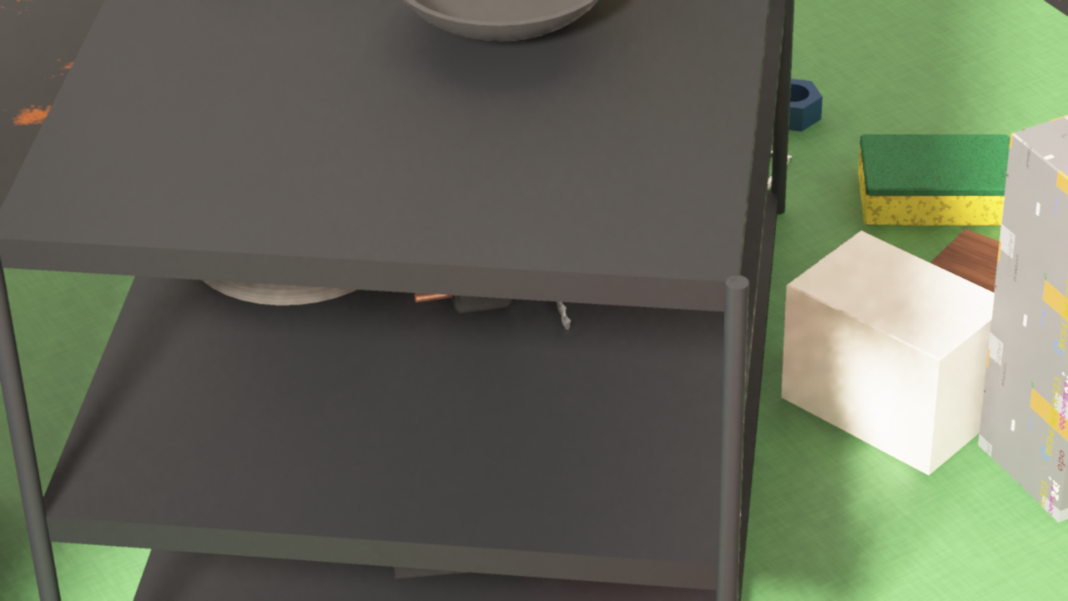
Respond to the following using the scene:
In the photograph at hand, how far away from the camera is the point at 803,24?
1.72 metres

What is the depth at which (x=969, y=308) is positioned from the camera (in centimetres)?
135.2

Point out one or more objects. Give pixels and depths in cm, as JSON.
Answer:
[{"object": "box", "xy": [889, 350], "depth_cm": 134.2}]

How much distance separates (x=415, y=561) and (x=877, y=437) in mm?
359

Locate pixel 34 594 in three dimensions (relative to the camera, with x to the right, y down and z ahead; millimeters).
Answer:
(-247, 145, 1308)

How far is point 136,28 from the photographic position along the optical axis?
115.2cm

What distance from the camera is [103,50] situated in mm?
1138

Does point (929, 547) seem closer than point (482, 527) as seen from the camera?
No

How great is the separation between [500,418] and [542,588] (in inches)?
5.98

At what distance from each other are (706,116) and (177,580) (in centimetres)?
38.4

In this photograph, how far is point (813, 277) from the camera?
1376mm

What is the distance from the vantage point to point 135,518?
3.653 ft

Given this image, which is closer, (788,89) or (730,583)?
(730,583)

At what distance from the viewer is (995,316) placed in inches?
52.31

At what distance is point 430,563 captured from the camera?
1.10 m

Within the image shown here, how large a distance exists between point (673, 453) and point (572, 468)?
0.04 meters

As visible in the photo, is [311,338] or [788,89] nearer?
[311,338]

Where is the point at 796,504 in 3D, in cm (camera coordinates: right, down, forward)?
(13.4, 10.4, 135.0)
